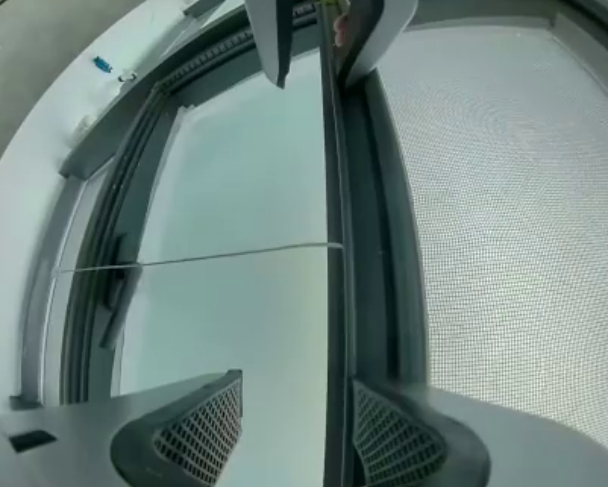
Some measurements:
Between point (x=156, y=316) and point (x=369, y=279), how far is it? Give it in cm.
The distance is about 28.5 centimeters.

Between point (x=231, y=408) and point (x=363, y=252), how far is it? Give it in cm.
The distance is about 10.2 centimeters.

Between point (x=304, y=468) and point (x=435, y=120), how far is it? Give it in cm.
The distance is about 34.4 centimeters.

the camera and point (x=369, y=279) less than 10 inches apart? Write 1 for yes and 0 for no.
1

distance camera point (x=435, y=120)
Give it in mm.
Around 202 millimeters.

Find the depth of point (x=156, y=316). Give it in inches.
Roughly 10.4 inches from the viewpoint.

